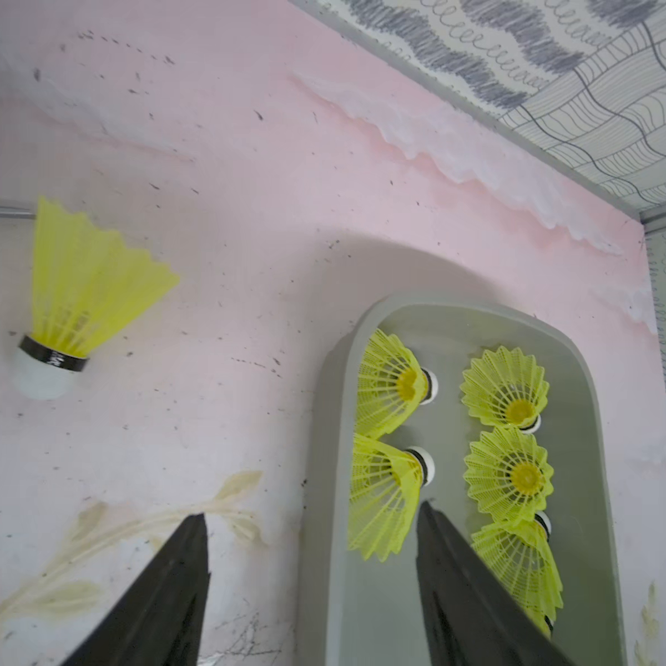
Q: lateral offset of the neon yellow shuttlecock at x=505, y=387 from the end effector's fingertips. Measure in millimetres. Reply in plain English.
Should be 157 mm to the right.
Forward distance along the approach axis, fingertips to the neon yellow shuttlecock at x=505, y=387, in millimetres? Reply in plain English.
187 mm.
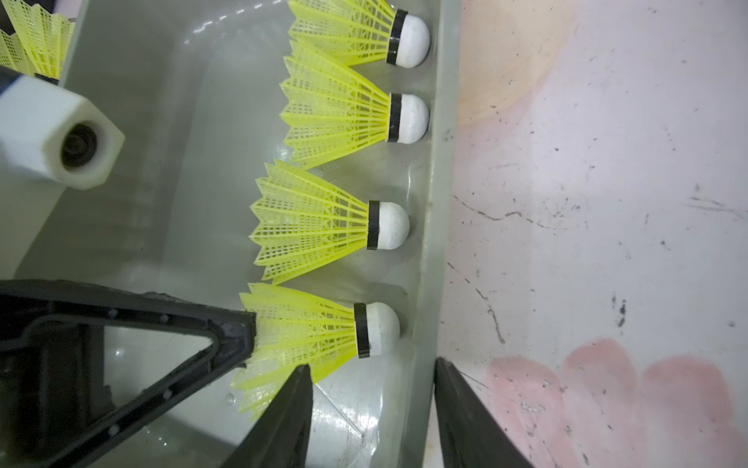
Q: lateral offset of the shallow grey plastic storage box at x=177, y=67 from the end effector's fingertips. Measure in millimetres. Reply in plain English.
Should be 169 mm to the left.
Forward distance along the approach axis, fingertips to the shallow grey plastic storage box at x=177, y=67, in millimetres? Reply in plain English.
196 mm.
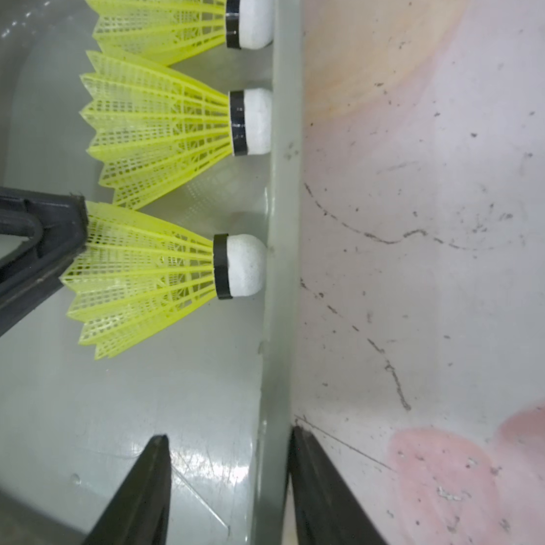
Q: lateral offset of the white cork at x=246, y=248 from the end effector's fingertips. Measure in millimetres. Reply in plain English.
Should be 7 mm to the right.
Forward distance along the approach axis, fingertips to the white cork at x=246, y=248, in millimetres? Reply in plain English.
60 mm.
